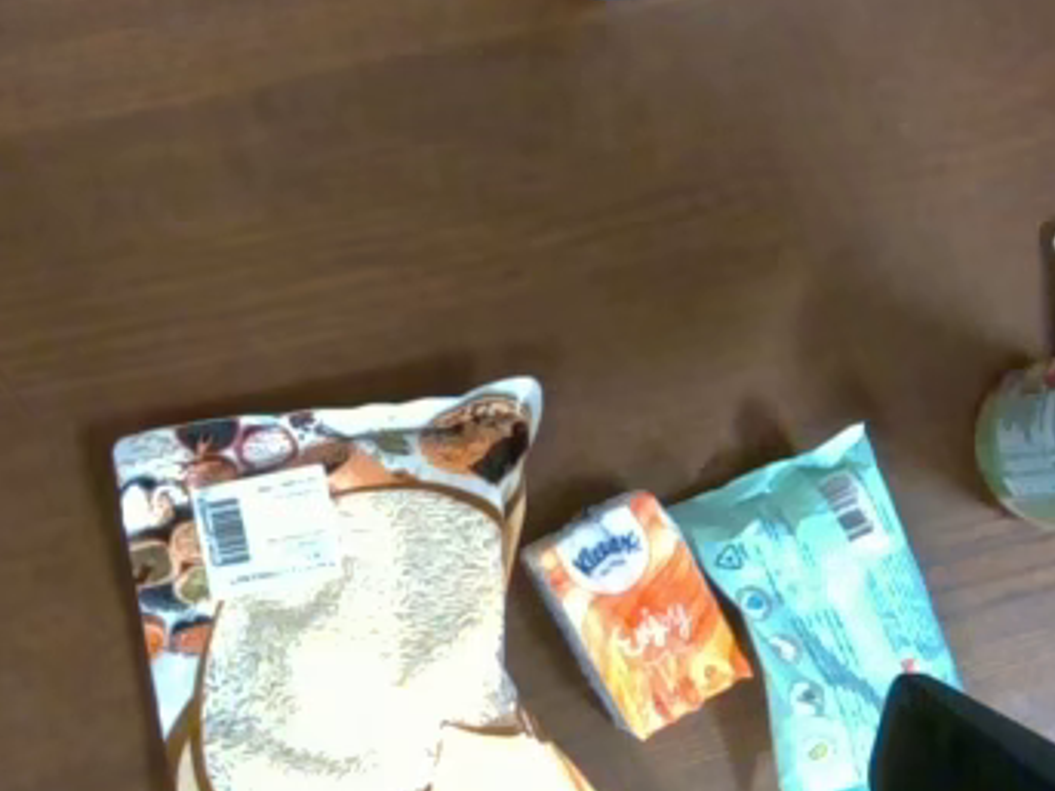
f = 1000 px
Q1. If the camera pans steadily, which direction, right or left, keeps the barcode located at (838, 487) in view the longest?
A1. Right.

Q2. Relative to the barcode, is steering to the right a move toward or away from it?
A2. Toward.

